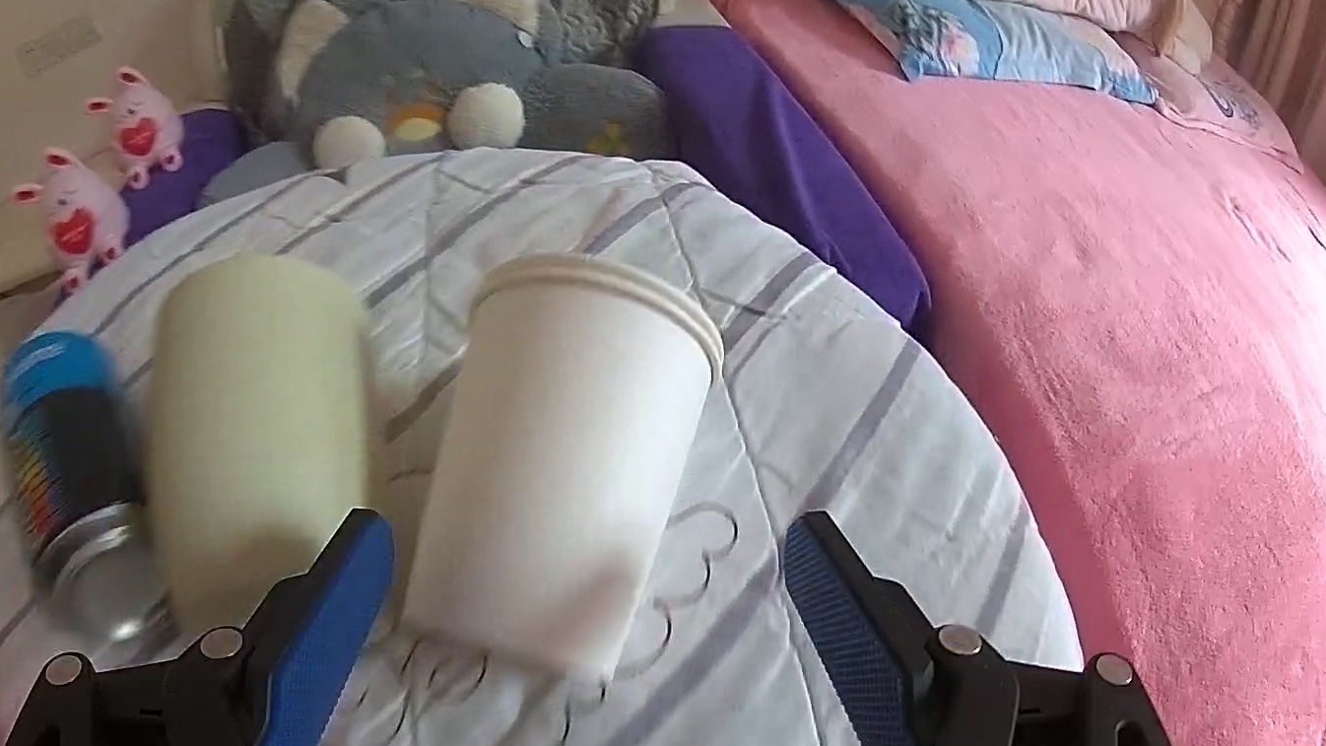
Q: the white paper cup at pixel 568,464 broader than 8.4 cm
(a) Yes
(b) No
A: b
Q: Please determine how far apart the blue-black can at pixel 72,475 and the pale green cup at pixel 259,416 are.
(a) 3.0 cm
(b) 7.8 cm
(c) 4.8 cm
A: b
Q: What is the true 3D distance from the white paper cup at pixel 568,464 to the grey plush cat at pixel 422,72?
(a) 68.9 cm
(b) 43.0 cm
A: a
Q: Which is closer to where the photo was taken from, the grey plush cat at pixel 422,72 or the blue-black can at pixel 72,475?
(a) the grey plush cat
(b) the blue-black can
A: b
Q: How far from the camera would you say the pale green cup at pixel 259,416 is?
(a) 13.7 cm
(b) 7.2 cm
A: a
